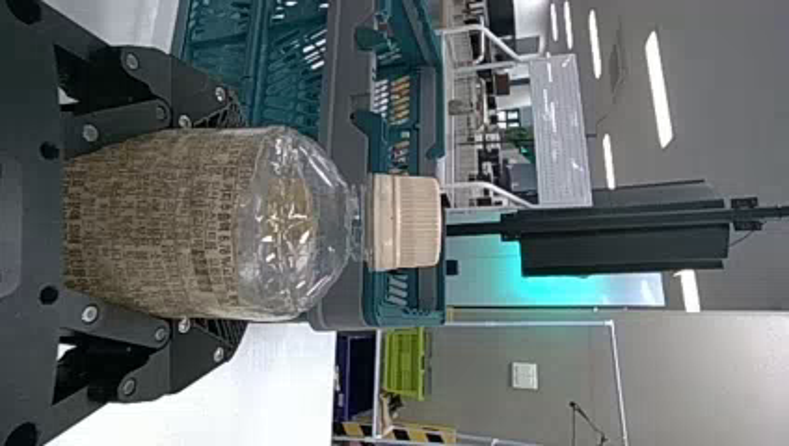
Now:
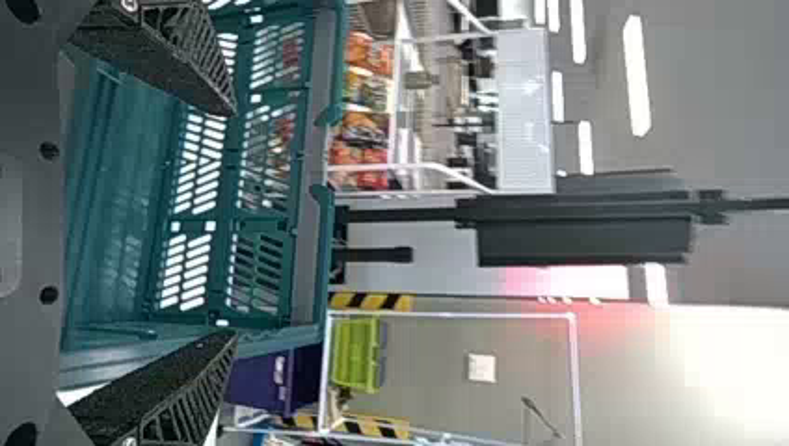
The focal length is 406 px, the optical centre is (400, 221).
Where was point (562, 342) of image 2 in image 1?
[606, 349]
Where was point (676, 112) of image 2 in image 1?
[700, 123]
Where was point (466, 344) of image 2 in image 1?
[508, 353]
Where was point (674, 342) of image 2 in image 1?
[715, 347]
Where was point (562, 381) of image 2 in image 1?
[605, 387]
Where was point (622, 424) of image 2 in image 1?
[668, 429]
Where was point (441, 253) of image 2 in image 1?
[484, 265]
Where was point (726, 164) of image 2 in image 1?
[756, 172]
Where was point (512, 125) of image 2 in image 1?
[548, 143]
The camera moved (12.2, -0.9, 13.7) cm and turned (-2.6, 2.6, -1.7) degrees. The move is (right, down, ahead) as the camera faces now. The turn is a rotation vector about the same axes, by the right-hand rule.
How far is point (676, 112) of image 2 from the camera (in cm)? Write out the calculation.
In image 1: (700, 123)
Lens distortion: small
With the camera's turn undone = (700, 123) rotated by (2.6, -2.6, 1.7) degrees = (679, 115)
Shift in x = 679 − 676 = 3 px, too small to triangulate
Estimated depth ≈ 335.8 cm
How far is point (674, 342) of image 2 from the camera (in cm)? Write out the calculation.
In image 1: (715, 347)
Lens distortion: small
With the camera's turn undone = (715, 347) rotated by (2.6, -2.6, 1.7) degrees = (679, 332)
Shift in y = 332 − 342 = -10 px
Pixels from centre = 332 − 221 = 111 px
Depth = (focal length × move down − pixels from centre × move ahead) / shift = (406 × (-0.9) − 111 × 13.7) / (-10) = (-365.4 − 1520.7) / (-10) = -1886.1 / (-10) = 188.6 cm
